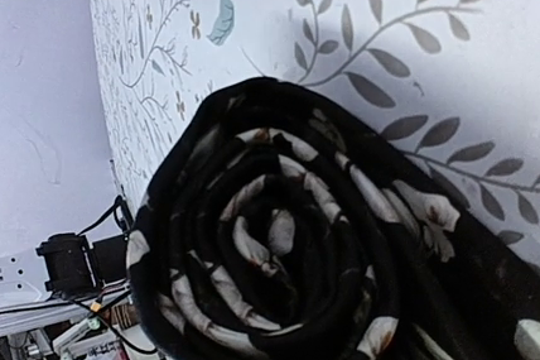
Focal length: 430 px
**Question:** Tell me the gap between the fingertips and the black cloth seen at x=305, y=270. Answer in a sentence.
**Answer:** The fingertips are 0.034 m from the black cloth seen at x=305, y=270.

